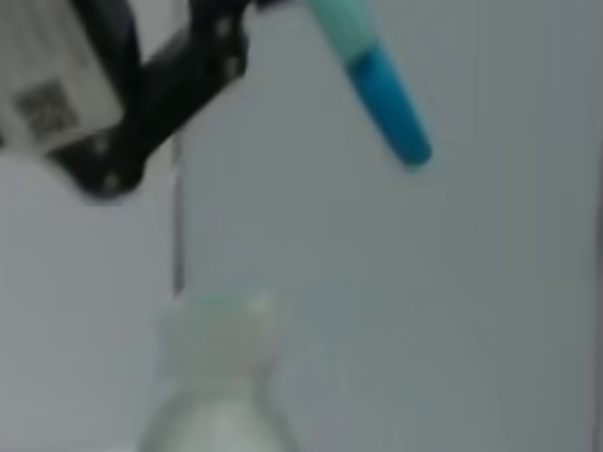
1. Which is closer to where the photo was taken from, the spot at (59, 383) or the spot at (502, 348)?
the spot at (502, 348)
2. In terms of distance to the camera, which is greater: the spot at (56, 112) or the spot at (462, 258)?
the spot at (462, 258)
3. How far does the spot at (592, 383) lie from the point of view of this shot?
24.3 in
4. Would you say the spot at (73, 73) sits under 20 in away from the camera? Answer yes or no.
yes
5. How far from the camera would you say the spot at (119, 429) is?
36.7 in
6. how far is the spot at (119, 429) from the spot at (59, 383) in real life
2.2 in
